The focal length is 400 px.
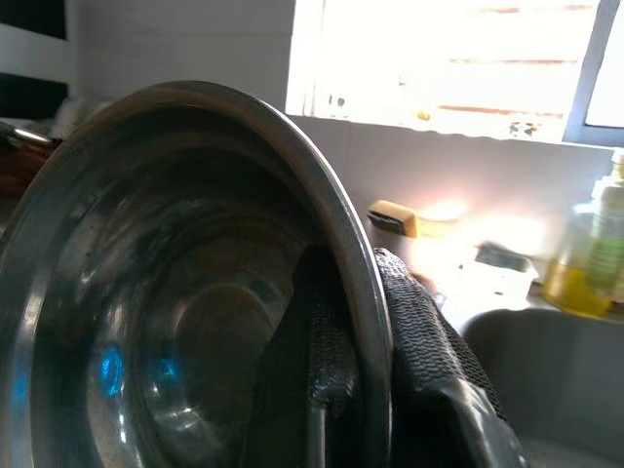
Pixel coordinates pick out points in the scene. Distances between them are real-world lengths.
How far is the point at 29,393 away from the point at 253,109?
0.424 feet

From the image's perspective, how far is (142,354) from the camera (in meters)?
0.148

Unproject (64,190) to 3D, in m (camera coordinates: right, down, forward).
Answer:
(-0.082, -0.012, 0.129)

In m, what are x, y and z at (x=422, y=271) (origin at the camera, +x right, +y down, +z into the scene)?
(0.137, 0.056, 0.505)

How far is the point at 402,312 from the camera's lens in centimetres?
6.7

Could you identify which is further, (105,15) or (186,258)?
(105,15)

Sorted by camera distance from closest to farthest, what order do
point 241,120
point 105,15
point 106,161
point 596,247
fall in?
point 241,120 → point 106,161 → point 596,247 → point 105,15

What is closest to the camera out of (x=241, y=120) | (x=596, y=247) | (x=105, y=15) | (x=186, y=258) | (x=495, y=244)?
(x=241, y=120)

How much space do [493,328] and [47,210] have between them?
0.440 m

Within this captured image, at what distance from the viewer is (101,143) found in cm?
11.9

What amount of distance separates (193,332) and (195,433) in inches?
1.34

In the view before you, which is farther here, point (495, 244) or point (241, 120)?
point (495, 244)

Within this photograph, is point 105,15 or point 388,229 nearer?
point 388,229

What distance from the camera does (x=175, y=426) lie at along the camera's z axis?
14.0cm

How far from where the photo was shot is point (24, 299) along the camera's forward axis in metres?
0.135

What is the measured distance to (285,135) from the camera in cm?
7.4

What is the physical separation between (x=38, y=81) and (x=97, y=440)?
3.299 ft

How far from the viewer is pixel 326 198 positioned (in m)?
0.069

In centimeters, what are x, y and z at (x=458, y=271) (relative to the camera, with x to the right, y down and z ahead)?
(19.0, 5.8, 52.5)

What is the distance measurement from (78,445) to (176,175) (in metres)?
0.100

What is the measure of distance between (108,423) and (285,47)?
703 mm

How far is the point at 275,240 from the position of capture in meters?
0.131

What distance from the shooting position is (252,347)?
0.133 meters
